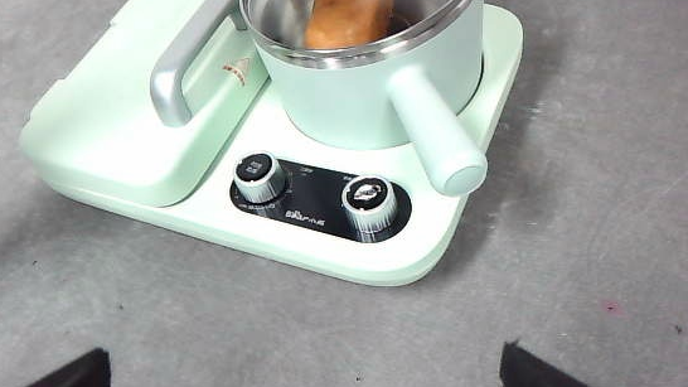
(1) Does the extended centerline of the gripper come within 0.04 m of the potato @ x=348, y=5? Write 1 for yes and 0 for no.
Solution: 0
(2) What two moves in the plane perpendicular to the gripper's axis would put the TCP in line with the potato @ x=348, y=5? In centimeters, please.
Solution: right: 2.7; up: 7.3
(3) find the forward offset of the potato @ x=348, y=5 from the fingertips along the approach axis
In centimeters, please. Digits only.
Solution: 28.6
